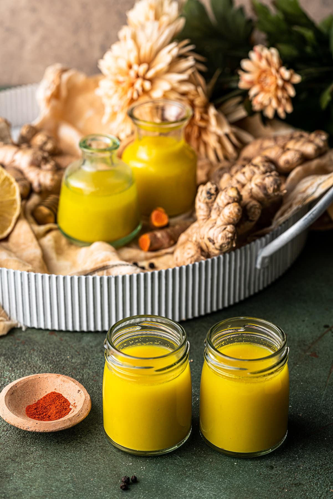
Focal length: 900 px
Prompt: I'm curious how wide the glass bottle with turmeric drink at [162, 157] is. Answer in centimetres. Use a full sentence.
Response: A grasp on the glass bottle with turmeric drink at [162, 157] requires a jaw opening of about 6.6 cm.

Prompt: Looking at the picture, what's the actual width of the glass jar of yellow liquid at [147, 385] (centimetres)? Use a full sentence.
Response: For the glass jar of yellow liquid at [147, 385], the width is 6.3 cm.

Prompt: What would a ruler say the glass jar of yellow liquid at [147, 385] is, lengthwise (centimetres)? Use a full sentence.
Response: The overall length of the glass jar of yellow liquid at [147, 385] works out to 9.9 cm.

Prompt: Please work out how wide the sliced turmeric piece at [162, 237] is. Answer in centimetres. Use a full sentence.
Response: The width across the sliced turmeric piece at [162, 237] works out to 1.8 cm.

Prompt: Please report the distance between the lens and the glass jar of yellow liquid at [147, 385]. Answer in centimetres. Use a full sentence.
Response: Seen from the camera, the glass jar of yellow liquid at [147, 385] lies at a depth of 62.8 cm.

Prompt: What length does the dried cream flower at [143, 71] have (centimetres)? Use a full sentence.
Response: The estimated length of the dried cream flower at [143, 71] is 11.5 cm.

